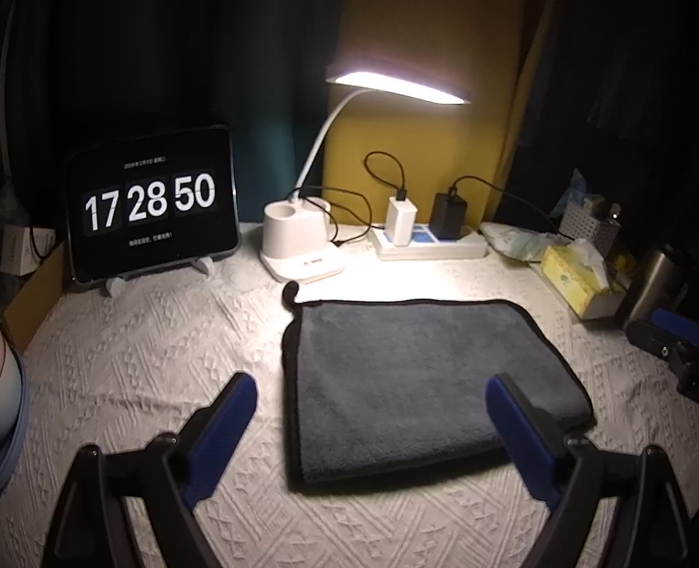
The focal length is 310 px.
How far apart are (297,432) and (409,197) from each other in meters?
0.39

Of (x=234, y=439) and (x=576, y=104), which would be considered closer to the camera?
(x=234, y=439)

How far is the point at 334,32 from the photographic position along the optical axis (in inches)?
12.39

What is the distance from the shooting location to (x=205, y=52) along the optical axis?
30.5 cm

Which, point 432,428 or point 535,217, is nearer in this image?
point 432,428

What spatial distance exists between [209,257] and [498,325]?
0.38m

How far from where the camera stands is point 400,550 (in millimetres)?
155

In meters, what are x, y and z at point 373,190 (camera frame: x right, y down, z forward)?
(0.036, -0.146, 0.473)

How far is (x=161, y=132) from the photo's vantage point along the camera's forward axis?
1.089 feet

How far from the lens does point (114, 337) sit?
268 millimetres

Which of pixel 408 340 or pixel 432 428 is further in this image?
pixel 408 340

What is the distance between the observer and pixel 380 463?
0.635 ft

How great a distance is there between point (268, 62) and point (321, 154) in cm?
16.5

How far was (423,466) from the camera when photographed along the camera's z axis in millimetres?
212

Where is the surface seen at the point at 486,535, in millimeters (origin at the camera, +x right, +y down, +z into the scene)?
(100, 190, 160)

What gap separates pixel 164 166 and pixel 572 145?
85.82 inches

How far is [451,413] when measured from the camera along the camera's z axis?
0.23 m

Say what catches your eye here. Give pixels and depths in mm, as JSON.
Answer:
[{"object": "dark grey towel", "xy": [411, 382], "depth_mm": 270}, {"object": "tablet clock", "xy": [151, 215], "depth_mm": 342}, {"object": "lit white desk lamp", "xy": [300, 240], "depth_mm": 402}, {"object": "white textured tablecloth", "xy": [169, 361], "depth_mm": 261}]
